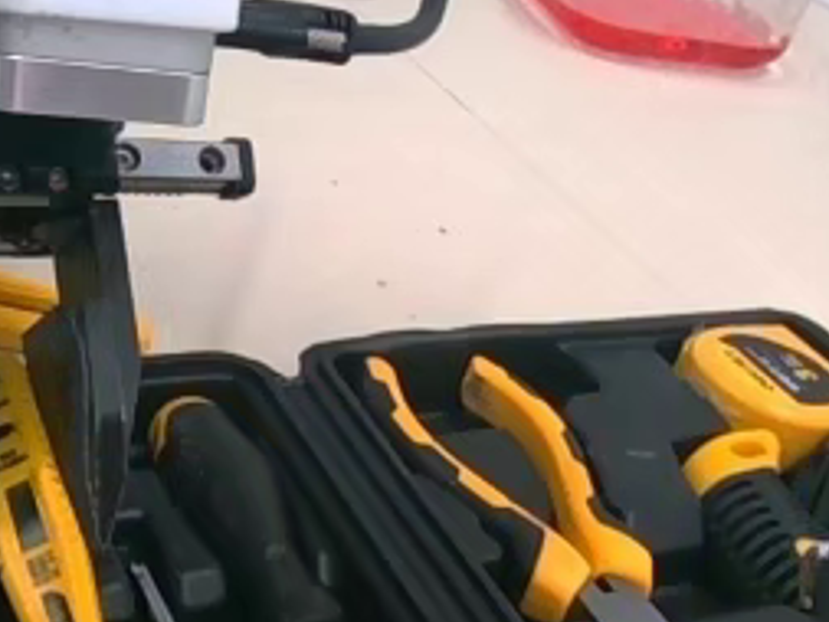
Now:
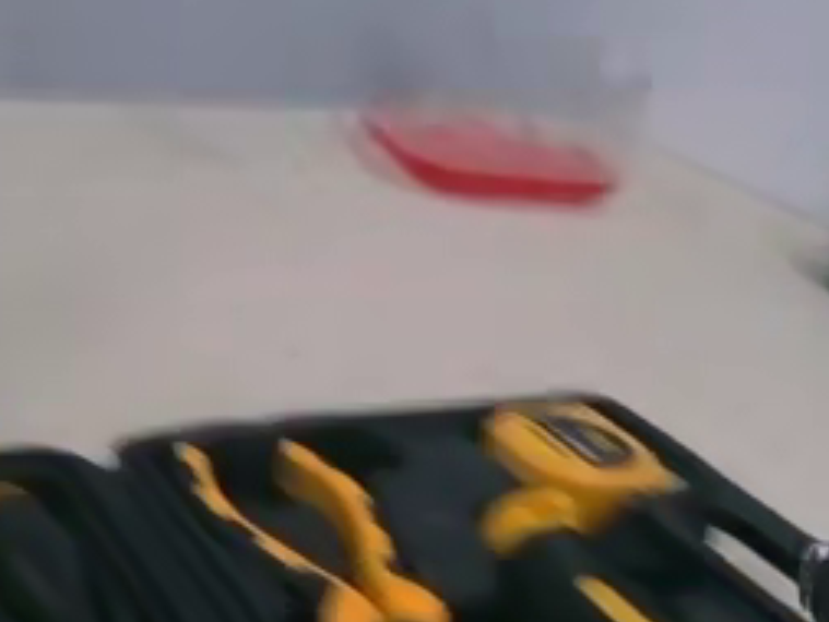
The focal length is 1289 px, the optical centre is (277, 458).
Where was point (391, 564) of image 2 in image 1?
[595, 507]
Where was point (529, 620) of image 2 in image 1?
[739, 578]
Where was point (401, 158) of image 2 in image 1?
[553, 8]
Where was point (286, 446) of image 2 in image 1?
[479, 365]
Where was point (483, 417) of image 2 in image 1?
[682, 339]
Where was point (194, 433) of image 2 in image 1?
[384, 345]
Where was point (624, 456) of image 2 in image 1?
[826, 389]
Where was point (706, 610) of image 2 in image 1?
out of view
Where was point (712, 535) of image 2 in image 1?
out of view
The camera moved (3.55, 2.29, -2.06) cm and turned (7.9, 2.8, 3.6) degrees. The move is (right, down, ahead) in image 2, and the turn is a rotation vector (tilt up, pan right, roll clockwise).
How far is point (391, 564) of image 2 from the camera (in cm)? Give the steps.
Match in image 1: (595, 507)
Lens distortion: small
Corrected for the turn = (595, 507) rotated by (-7.9, -2.8, -3.6) degrees = (541, 667)
Parallax in x = 541 - 391 = 150 px
Pixels from centre = 541 - 277 = 264 px
Depth = (focal length * move right - pixels from centre * move ahead) / parallax = (1289 * 3.55 - 264 * (-2.06)) / 150 = (4575.95 - (-543.84)) / 150 = 5119.79 / 150 = 34.1 cm
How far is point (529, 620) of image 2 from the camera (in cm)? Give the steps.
Match in image 1: (739, 578)
Lens distortion: small
Corrected for the turn = (739, 578) rotated by (-7.9, -2.8, -3.6) degrees = (690, 729)
Parallax in x = 690 - 529 = 161 px
Pixels from centre = 690 - 277 = 413 px
Depth = (focal length * move right - pixels from centre * move ahead) / parallax = (1289 * 3.55 - 413 * (-2.06)) / 161 = (4575.95 - (-850.78)) / 161 = 5426.73 / 161 = 33.7 cm
